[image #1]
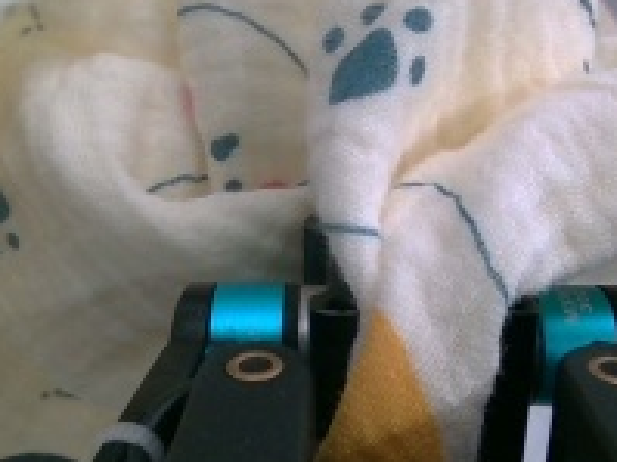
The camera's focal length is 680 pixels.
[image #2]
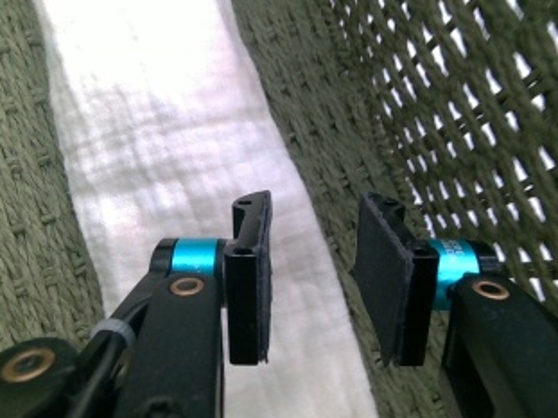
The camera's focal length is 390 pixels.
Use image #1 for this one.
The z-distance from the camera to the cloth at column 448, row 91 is 0.094 metres.
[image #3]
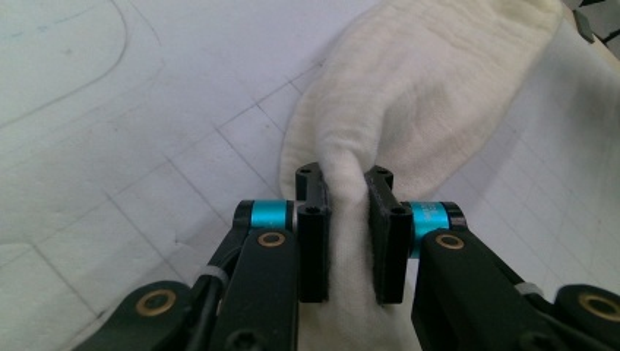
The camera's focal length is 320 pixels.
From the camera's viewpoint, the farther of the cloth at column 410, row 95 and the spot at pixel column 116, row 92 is the cloth at column 410, row 95.
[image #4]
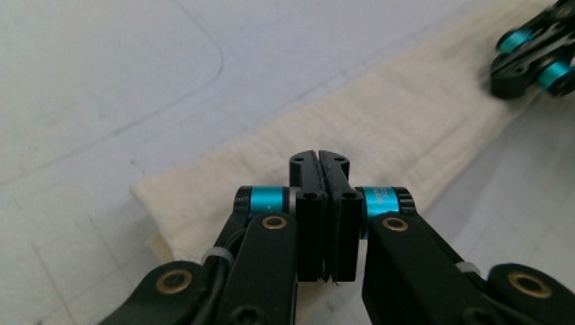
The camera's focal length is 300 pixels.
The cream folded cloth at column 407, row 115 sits 0.171 metres from the camera.
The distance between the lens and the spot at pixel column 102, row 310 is 0.103 metres.
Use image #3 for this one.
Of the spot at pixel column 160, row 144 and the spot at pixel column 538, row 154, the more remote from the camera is the spot at pixel column 538, row 154.
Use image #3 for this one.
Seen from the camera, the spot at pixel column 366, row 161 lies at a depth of 0.097 metres.
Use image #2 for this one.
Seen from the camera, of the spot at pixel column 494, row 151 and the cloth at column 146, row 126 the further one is the cloth at column 146, row 126.
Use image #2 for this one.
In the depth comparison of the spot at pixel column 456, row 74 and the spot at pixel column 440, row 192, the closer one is the spot at pixel column 456, row 74.
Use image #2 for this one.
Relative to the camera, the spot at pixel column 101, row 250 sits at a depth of 0.148 metres.
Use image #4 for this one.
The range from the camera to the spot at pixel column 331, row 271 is 0.084 metres.
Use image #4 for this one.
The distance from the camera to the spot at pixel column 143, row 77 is 0.155 metres.
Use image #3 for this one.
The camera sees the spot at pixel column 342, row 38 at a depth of 0.146 metres.
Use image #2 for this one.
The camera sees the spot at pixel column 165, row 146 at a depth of 0.158 metres.
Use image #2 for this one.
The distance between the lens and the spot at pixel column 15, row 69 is 0.152 metres.
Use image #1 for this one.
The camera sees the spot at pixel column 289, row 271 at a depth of 0.101 metres.
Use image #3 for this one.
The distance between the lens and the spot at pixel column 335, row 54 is 0.134 metres.
